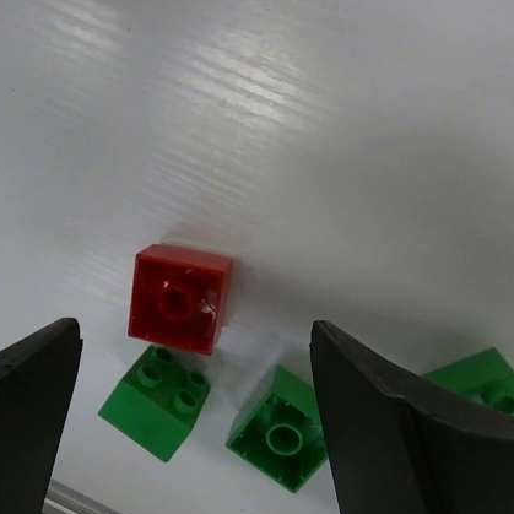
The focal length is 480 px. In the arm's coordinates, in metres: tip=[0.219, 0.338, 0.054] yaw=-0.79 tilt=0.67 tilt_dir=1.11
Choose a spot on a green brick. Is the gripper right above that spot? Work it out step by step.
Green brick: pixel (156, 402)
Going straight down, the gripper lands at: (209, 312)
Offset right in the image: about -0.017 m
Offset up in the image: about -0.033 m
Image right, in the arm's axes = (cos(yaw), sin(yaw)) = (cos(-0.79), sin(-0.79)) = (0.704, -0.710)
Image up, in the arm's axes = (-sin(yaw), cos(yaw)) = (0.710, 0.704)
Move = offset right * image right + offset up * image up = -0.017 * (0.704, -0.710) + (-0.033) * (0.710, 0.704) = (-0.035, -0.011) m
Goal = tip + move = (0.219, 0.338) + (-0.035, -0.011) = (0.184, 0.327) m
Length of the move = sqrt((-0.035)^2 + (-0.011)^2) = 0.037 m
Lined up (within 0.02 m)? 0.037 >= 0.02, so no
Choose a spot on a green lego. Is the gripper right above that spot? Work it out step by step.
Green lego: pixel (483, 377)
Going straight down, the gripper lands at: (209, 312)
Offset right in the image: about 0.091 m
Offset up in the image: about -0.017 m
Image right, in the arm's axes = (cos(yaw), sin(yaw)) = (cos(-0.79), sin(-0.79)) = (0.704, -0.710)
Image up, in the arm's axes = (-sin(yaw), cos(yaw)) = (0.710, 0.704)
Move = offset right * image right + offset up * image up = 0.091 * (0.704, -0.710) + (-0.017) * (0.710, 0.704) = (0.052, -0.077) m
Goal = tip + move = (0.219, 0.338) + (0.052, -0.077) = (0.271, 0.261) m
Length of the move = sqrt(0.052^2 + (-0.077)^2) = 0.093 m
Lined up (within 0.02 m)? 0.093 >= 0.02, so no
